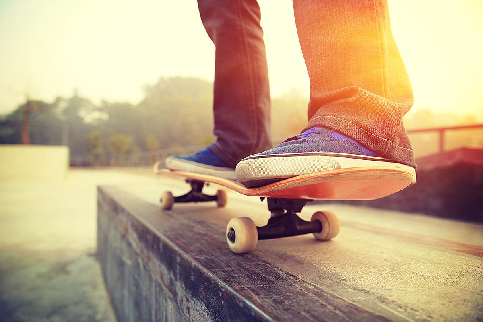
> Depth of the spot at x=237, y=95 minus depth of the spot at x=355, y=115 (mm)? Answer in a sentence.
From the camera, the spot at x=237, y=95 is more distant than the spot at x=355, y=115 by 272 mm.
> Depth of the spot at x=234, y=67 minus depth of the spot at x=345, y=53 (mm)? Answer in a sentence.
From the camera, the spot at x=234, y=67 is more distant than the spot at x=345, y=53 by 244 mm.
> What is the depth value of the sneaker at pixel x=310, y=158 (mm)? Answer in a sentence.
Seen from the camera, the sneaker at pixel x=310, y=158 lies at a depth of 579 mm.
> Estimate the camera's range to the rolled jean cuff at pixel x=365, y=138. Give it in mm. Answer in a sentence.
The distance from the camera to the rolled jean cuff at pixel x=365, y=138 comes out to 611 mm.
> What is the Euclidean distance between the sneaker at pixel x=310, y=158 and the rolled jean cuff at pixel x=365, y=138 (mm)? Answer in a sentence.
The sneaker at pixel x=310, y=158 and the rolled jean cuff at pixel x=365, y=138 sit about 116 mm from each other.
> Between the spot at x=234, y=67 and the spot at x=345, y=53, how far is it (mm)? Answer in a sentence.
The Euclidean distance from the spot at x=345, y=53 to the spot at x=234, y=67 measures 326 mm.
